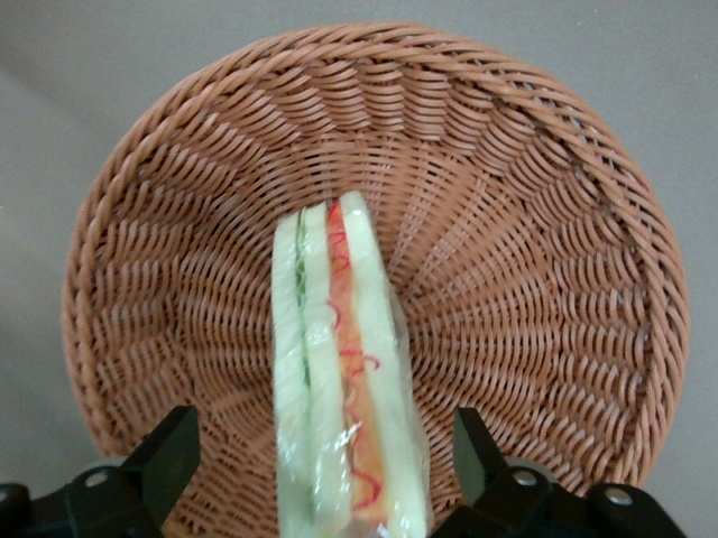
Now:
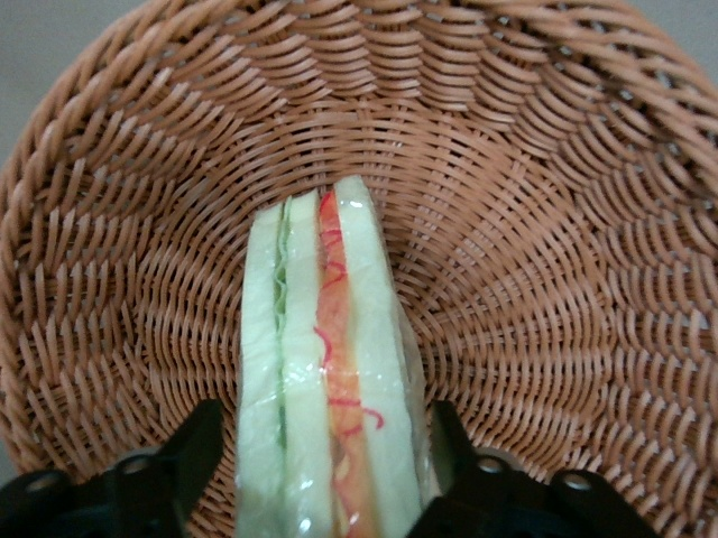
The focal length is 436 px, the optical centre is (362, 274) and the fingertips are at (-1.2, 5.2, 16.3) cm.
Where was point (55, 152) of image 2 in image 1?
[130, 176]
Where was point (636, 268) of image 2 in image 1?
[572, 259]
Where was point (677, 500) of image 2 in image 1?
[606, 437]
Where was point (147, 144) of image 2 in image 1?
[194, 168]
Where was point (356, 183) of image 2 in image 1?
[356, 196]
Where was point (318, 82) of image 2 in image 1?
[325, 120]
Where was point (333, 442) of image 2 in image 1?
[343, 380]
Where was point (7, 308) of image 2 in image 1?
[87, 296]
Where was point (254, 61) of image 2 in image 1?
[278, 106]
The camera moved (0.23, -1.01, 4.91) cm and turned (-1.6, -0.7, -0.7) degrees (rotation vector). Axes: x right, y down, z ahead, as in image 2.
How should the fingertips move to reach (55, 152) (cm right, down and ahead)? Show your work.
Match in image 1: (130, 176)
Lens distortion: small
Without the rotation = (130, 176) rotated by (1.6, 0.7, 0.7) degrees = (137, 161)
Shift in x = 137 - 55 = 82 px
Pixels from centre = 137 - 362 = -225 px
Depth = (focal length * move right - pixels from centre * move ahead) / shift = (436 * 0.23 - (-225) * 4.91) / 82 = (100.28 - (-1104.75)) / 82 = 1205.03 / 82 = 14.7 cm
Right of the camera = (x - centre x) * depth / focal length = (55 - 362) * 14.7 / 436 = -10.4 cm
Down from the camera = (y - centre y) * depth / focal length = (152 - 274) * 14.7 / 436 = -4.1 cm
Offset = (right, down, depth) - fingertips = (-10.4, -4.1, 14.7) - (-1.2, 5.2, 16.3) = (-9.2, -9.3, -1.6) cm
Between the fingers? no
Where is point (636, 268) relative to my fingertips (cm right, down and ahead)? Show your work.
Match in image 1: (572, 259)
Lens distortion: small
Without the rotation = (572, 259) rotated by (1.6, 0.7, 0.7) degrees = (579, 249)
Shift in x = 579 - 636 = -57 px
Pixels from centre = 579 - 362 = 217 px
Depth = (focal length * move right - pixels from centre * move ahead) / shift = (436 * 0.23 - 217 * 4.91) / (-57) = (100.28 - 1065.47) / (-57) = -965.19 / (-57) = 16.9 cm
Right of the camera = (x - centre x) * depth / focal length = (636 - 362) * 16.9 / 436 = 10.6 cm
Down from the camera = (y - centre y) * depth / focal length = (268 - 274) * 16.9 / 436 = -0.2 cm
Offset = (right, down, depth) - fingertips = (10.6, -0.2, 16.9) - (-1.2, 5.2, 16.3) = (11.8, -5.4, 0.6) cm
Between the fingers? no
